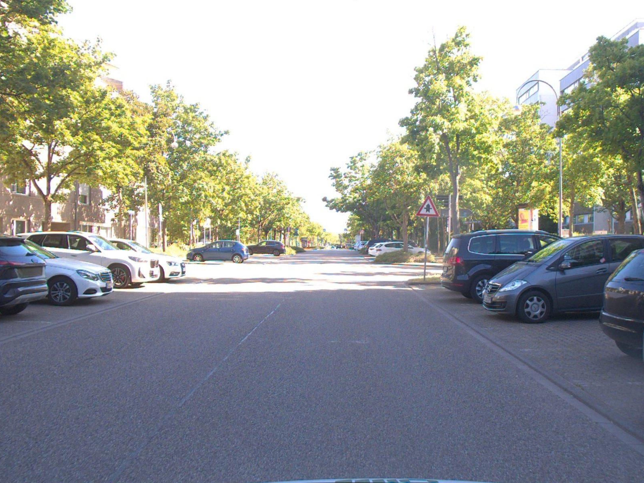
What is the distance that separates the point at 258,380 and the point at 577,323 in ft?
23.8

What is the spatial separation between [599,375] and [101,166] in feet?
73.6

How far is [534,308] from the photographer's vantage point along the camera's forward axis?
1204cm

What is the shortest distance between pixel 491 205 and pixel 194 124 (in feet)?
78.0

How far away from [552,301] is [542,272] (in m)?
0.55

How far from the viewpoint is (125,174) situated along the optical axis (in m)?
27.0

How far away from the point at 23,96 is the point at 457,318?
42.8 feet

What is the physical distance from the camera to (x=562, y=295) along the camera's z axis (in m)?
12.1

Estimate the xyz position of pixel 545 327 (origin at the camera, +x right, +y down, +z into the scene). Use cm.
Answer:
(401, 147, 1147)

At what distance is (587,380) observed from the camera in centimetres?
718

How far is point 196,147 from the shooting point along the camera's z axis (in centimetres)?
4239

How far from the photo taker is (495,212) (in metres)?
50.6

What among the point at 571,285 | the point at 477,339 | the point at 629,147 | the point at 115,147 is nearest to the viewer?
the point at 477,339

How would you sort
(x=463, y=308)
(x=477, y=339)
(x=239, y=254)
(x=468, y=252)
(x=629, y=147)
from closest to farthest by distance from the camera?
(x=477, y=339), (x=463, y=308), (x=468, y=252), (x=629, y=147), (x=239, y=254)

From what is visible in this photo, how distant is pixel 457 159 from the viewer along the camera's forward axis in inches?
990

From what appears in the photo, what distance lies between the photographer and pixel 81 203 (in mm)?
45275

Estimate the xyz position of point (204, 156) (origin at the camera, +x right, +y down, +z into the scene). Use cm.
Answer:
(-849, -587, 4757)

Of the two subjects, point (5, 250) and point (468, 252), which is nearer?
point (5, 250)

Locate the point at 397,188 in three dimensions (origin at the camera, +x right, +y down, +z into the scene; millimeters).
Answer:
(5260, -3546, 45328)

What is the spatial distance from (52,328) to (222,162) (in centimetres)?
3225

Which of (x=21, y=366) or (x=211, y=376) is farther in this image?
(x=21, y=366)

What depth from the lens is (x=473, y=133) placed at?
24.6 m

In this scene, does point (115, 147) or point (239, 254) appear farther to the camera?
point (239, 254)
